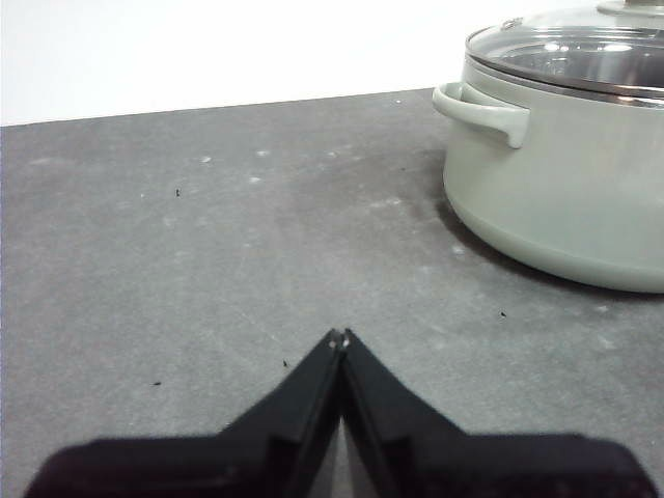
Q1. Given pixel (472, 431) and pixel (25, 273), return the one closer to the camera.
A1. pixel (472, 431)

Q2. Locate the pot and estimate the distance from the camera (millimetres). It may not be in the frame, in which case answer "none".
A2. (565, 176), 283 mm

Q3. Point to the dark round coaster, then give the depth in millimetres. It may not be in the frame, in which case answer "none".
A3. none

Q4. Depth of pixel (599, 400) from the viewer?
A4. 254 mm

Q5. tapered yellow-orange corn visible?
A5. no

